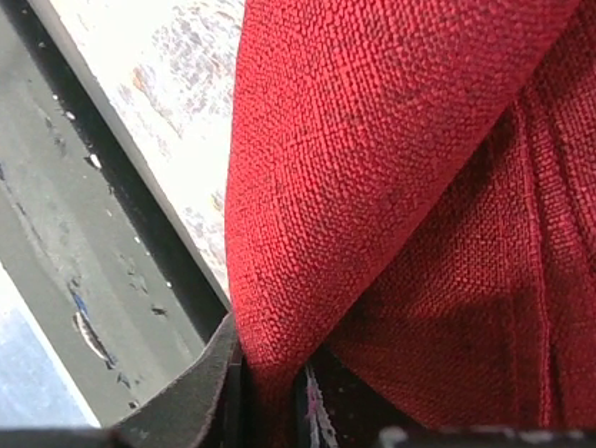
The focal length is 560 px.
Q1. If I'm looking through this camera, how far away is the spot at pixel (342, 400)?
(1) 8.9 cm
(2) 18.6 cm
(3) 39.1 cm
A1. 1

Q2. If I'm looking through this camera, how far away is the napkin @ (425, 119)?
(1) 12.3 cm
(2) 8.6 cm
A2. 2

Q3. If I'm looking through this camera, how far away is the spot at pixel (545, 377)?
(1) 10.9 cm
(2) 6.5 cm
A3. 1

